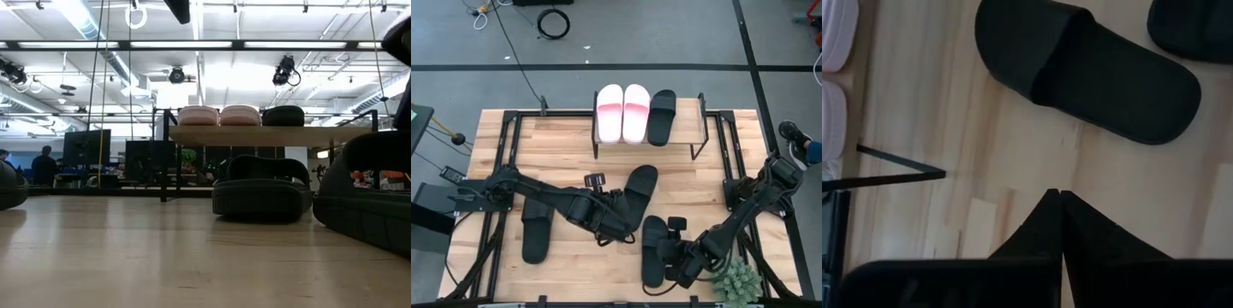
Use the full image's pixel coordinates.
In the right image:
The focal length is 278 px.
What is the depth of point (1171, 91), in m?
0.25
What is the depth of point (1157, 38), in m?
0.27
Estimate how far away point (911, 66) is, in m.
0.42
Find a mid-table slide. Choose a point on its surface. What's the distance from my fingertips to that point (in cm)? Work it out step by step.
Where the fingertips would meet: pixel (1060, 205), depth ≈ 11.0 cm
Mid-table slide: pixel (1093, 72), depth ≈ 28.3 cm
Forward = object depth - fingertip depth = 28.3 - 11.0 = 17.3 cm
Right of the fingertips ≈ 5.0 cm
Down from the fingertips ≈ -10.6 cm
Distance = √(forward² + right² + down²) = √(17.3² + 5.0² + (-10.6)²) = 20.9 cm
